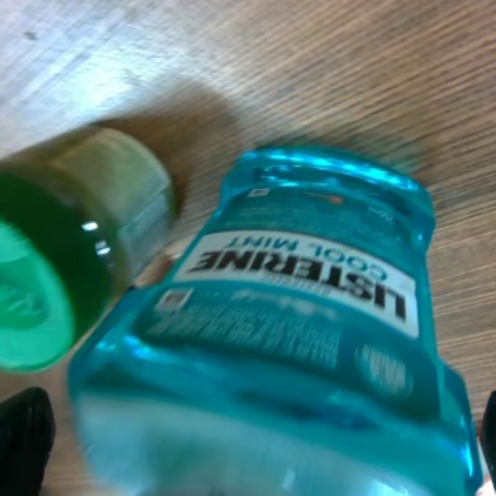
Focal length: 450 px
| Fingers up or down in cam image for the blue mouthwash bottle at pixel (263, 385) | Up |
